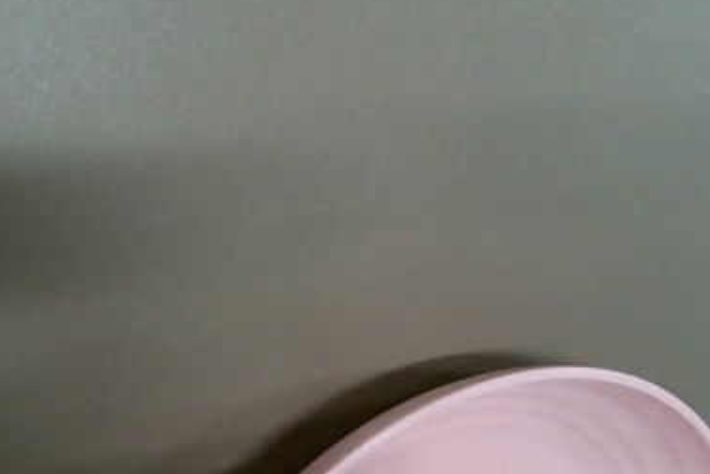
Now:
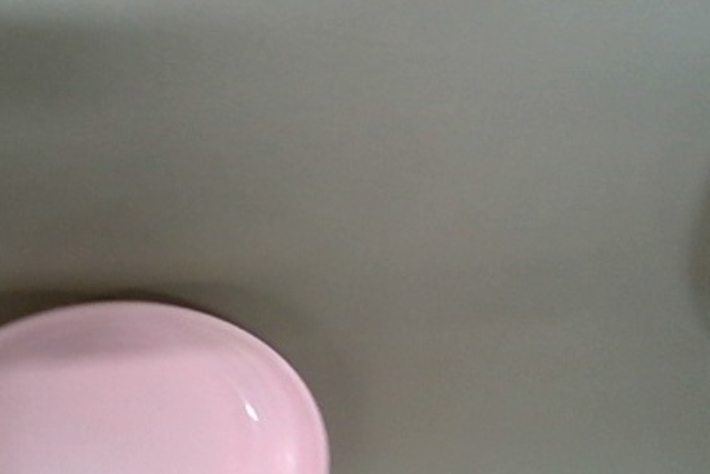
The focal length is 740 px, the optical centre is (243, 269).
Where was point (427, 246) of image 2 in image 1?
out of view
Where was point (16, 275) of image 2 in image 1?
[345, 351]
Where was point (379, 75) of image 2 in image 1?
out of view
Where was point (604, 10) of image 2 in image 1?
out of view
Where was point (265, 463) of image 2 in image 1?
out of view
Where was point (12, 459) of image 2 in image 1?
out of view
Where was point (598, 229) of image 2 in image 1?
out of view
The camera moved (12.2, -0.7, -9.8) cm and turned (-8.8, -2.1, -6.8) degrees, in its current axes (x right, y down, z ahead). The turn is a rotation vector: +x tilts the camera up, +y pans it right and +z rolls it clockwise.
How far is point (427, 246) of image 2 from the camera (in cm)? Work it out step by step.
In image 1: out of view, so can't triangulate
Estimated depth ≈ 34.4 cm
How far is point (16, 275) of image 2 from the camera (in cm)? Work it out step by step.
In image 1: (345, 351)
Lens distortion: small
Without the rotation = (345, 351) rotated by (8.8, 2.1, 6.8) degrees = (368, 250)
Shift in x = 368 - 16 = 352 px
Pixels from centre = 368 - 243 = 125 px
Depth = (focal length * move right - pixels from centre * move ahead) / shift = (740 * 12.2 - 125 * (-9.8)) / 352 = (9028 - (-1225)) / 352 = 10253 / 352 = 29.1 cm
